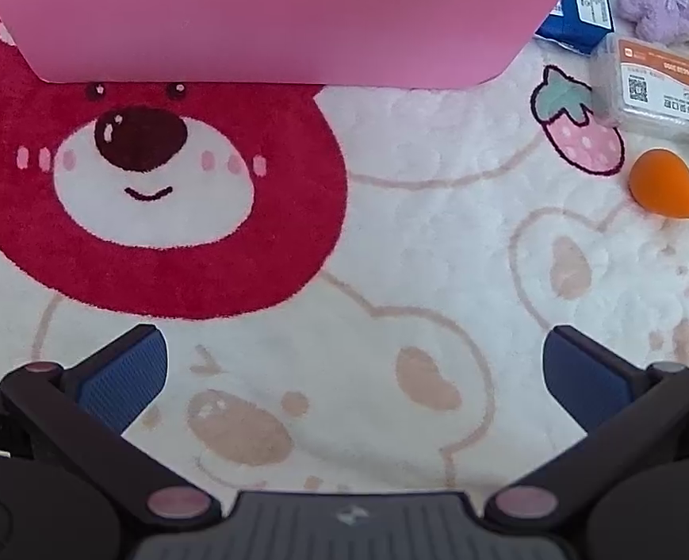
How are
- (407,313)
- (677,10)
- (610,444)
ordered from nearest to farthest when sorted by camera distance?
1. (610,444)
2. (407,313)
3. (677,10)

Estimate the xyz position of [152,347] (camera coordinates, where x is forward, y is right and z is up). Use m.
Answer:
(0.133, -0.045, -0.017)

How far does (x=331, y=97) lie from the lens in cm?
33.4

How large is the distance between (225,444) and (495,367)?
14.3 centimetres

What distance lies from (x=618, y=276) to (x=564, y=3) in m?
0.189

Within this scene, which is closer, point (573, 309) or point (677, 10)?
point (573, 309)

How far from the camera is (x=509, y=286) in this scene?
0.318m

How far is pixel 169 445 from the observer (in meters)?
0.273

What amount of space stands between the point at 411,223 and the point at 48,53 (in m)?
0.221

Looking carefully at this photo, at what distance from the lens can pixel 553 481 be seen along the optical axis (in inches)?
2.67

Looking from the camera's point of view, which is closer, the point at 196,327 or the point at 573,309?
the point at 196,327

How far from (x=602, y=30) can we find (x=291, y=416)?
324 millimetres

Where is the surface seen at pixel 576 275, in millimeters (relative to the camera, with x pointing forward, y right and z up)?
(323, 133, 0)

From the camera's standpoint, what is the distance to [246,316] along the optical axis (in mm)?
295

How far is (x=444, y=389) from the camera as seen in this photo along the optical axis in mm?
298

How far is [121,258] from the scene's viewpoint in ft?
0.957

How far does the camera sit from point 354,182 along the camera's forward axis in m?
0.323

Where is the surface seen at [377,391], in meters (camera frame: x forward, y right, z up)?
(0.294, 0.016, -0.056)

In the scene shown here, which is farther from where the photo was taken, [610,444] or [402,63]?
[402,63]

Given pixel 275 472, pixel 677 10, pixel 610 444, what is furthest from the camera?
pixel 677 10

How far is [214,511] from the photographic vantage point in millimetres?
65

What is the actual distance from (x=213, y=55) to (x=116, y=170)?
0.082 meters

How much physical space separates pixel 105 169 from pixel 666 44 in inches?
15.47
